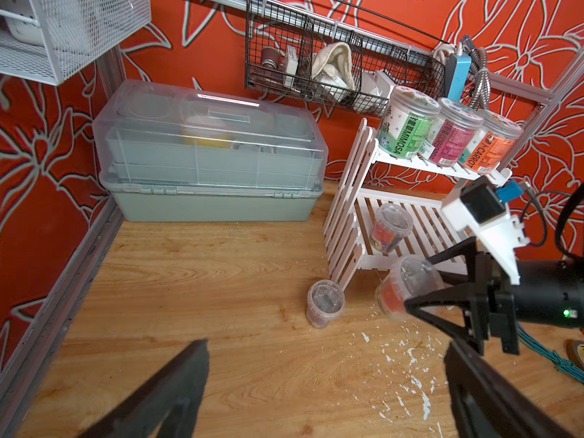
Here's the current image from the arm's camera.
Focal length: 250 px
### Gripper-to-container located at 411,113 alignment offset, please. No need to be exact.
5 in right and 2 in up.

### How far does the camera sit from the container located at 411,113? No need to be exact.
Roughly 15 in.

